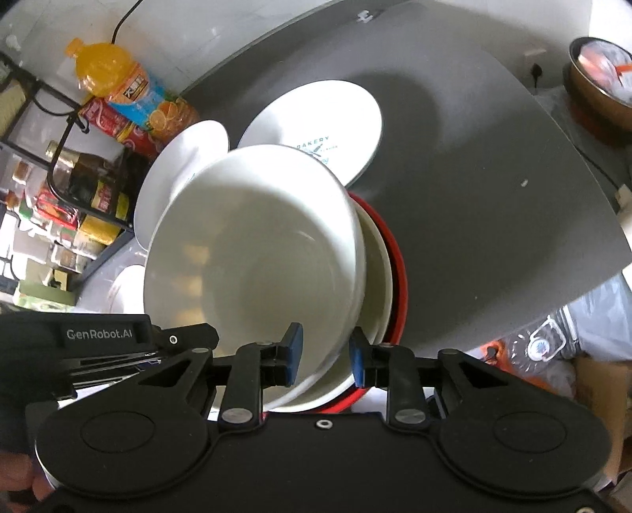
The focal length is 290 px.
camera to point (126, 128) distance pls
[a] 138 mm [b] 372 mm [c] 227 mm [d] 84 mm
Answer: [b] 372 mm
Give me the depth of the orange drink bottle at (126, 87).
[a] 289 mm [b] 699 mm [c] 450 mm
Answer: [a] 289 mm
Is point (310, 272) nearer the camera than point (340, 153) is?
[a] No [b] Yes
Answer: [b] Yes
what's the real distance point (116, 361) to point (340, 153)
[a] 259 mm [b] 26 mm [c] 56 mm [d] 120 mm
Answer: [a] 259 mm
